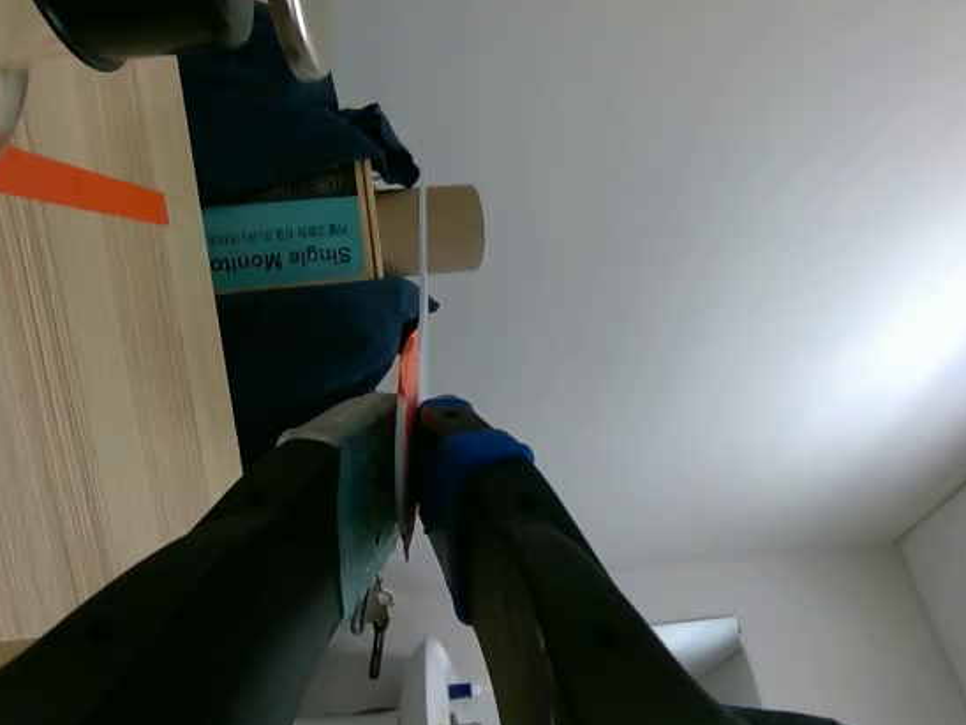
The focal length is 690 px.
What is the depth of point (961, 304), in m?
1.389
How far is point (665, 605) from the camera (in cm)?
247.0
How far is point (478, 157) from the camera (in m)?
1.040
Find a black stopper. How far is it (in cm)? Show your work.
Position in the image: (110, 23)
Opposite edges: (52, 27), (251, 27)
Span in the image = 251 - 52 = 199 px
Actual span ≈ 3.0 cm
Distance from the camera = focal length * actual span / span in the image = 690 * 3.0 / 199 = 10.4 cm
